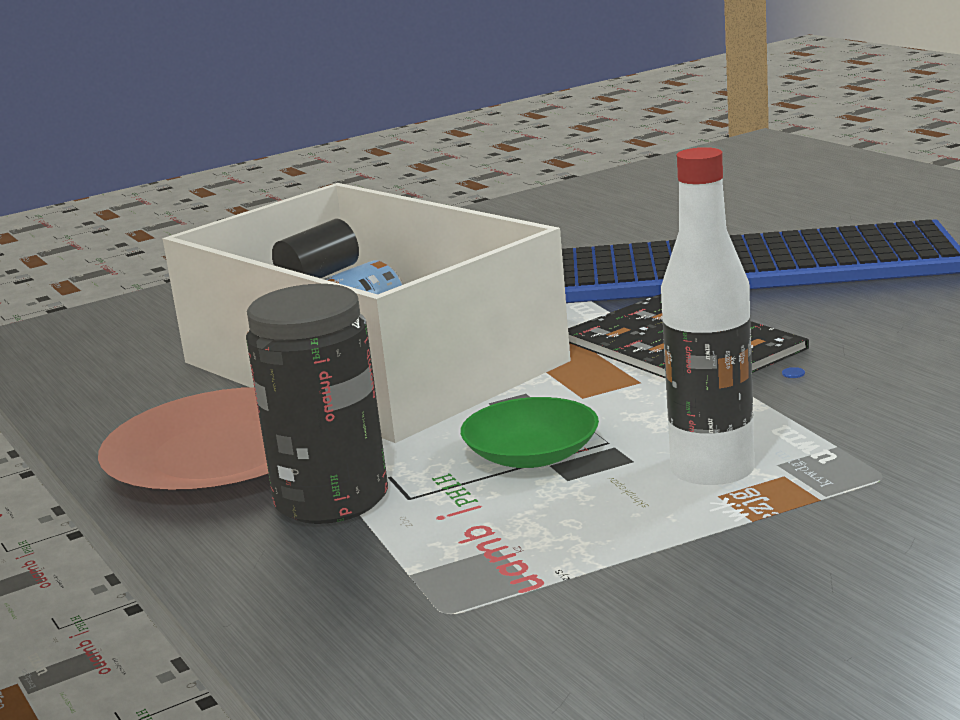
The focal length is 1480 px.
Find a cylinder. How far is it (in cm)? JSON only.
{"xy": [318, 249], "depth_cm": 130.6}
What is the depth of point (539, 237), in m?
1.216
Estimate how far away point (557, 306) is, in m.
1.249
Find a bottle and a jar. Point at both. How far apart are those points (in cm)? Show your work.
Bottle: at (707, 334), depth ~ 99.4 cm
Jar: at (317, 402), depth ~ 99.8 cm
Offset across the image ~ 26.7 cm
Depth offset = 99.8 - 99.4 = 0.4 cm
Total distance = sqrt(offset across the image**2 + depth offset**2) = sqrt(26.7**2 + 0.4**2) = 26.7 cm
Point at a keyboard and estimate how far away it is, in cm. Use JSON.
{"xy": [772, 259], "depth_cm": 142.9}
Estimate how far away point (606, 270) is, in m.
1.437
